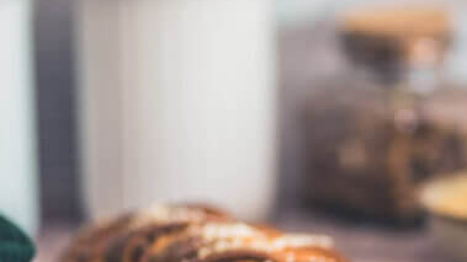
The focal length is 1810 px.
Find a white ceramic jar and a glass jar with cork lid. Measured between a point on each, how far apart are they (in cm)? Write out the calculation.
White ceramic jar: at (176, 69), depth: about 105.3 cm
Glass jar with cork lid: at (392, 116), depth: about 108.1 cm
Gap in the image plane: about 12.9 cm
Depth gap = 108.1 - 105.3 = 2.8 cm
Straight-line distance = sqrt(gap in the image plane^2 + depth gap^2) = sqrt(12.9^2 + 2.8^2) = 13.2 cm
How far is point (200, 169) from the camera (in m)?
1.069
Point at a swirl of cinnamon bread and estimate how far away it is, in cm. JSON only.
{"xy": [233, 261], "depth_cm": 88.3}
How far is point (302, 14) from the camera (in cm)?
116.9
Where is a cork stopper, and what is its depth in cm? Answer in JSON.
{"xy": [397, 36], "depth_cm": 107.0}
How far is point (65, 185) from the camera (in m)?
1.162
